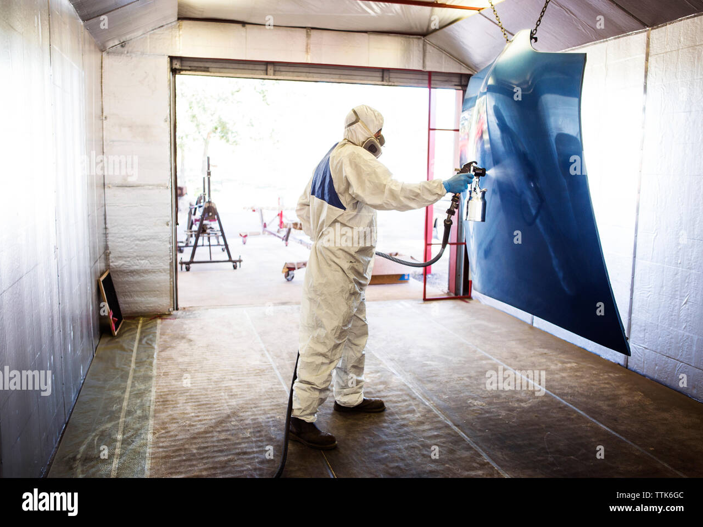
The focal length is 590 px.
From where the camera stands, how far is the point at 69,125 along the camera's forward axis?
3.50 meters

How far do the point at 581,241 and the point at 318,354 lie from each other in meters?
1.37

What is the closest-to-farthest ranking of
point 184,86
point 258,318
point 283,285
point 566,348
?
point 566,348 < point 258,318 < point 283,285 < point 184,86

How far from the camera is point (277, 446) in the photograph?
2.92 m

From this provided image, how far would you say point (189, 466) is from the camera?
2705 millimetres

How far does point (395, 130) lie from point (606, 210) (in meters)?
10.9

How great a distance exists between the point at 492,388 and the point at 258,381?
1501 millimetres

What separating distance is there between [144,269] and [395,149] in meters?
10.7

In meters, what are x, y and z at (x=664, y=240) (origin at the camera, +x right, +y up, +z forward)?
(2.01, 0.15, 3.77)

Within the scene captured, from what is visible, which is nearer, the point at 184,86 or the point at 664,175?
the point at 664,175

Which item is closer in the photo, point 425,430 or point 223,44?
point 425,430

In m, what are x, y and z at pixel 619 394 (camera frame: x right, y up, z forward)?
(1.67, -0.81, 3.66)

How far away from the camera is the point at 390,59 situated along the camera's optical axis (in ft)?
18.9

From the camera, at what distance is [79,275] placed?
3.71 m

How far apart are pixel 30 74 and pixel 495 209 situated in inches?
92.3

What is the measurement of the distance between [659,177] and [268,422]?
9.42 ft

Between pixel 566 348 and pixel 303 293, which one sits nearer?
pixel 303 293

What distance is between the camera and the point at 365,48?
569 cm

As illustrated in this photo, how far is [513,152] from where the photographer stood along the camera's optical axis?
3047 millimetres

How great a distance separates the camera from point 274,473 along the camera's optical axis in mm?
2663

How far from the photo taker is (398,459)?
9.19 ft

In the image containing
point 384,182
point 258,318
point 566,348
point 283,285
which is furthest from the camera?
point 283,285

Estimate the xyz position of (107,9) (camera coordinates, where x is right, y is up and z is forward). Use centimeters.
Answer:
(-165, 172, 399)
